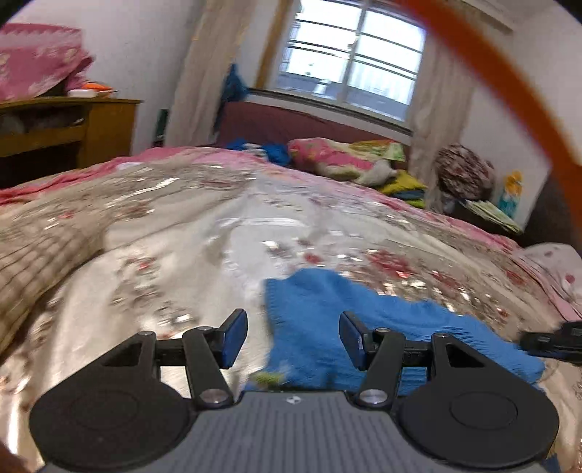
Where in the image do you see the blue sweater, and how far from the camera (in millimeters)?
[320,309], 231 millimeters

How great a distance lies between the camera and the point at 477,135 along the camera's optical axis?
178.8cm

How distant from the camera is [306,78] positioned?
84.25 inches

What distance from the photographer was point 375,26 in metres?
1.799

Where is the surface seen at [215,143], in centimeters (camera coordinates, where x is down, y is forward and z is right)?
(-91.5, 209.8, -65.6)

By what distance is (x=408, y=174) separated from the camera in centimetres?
180.6

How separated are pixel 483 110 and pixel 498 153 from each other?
0.459 metres

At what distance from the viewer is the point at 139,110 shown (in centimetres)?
169.3

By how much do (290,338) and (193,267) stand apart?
0.149m

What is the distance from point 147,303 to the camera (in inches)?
8.45

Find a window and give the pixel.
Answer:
[349,58]

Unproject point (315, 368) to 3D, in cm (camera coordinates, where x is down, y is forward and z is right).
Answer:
(8.0, 17.6, 1.5)

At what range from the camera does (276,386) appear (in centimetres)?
15.8

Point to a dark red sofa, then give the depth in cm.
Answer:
[291,124], 197.5 cm

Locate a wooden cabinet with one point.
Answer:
(66, 124)

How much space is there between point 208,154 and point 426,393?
1.173 meters

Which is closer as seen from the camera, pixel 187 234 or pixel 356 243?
pixel 187 234

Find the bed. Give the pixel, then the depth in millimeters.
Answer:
[182,255], 303 millimeters

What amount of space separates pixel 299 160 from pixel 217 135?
0.857 meters

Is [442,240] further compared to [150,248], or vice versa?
[442,240]

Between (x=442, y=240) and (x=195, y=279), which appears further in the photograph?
(x=442, y=240)

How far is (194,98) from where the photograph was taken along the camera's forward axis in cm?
184.5
